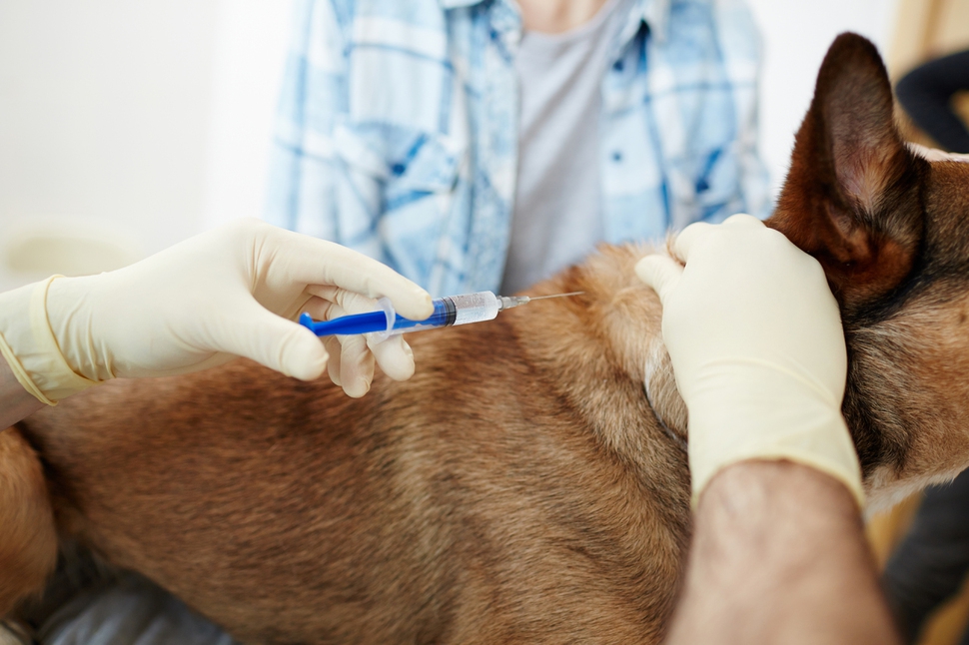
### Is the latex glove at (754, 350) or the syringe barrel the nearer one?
the latex glove

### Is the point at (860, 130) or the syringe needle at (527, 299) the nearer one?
the point at (860, 130)

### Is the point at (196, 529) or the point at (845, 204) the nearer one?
the point at (845, 204)

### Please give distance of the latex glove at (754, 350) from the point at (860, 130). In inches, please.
3.7 in

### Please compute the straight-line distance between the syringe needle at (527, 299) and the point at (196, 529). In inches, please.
8.1 in

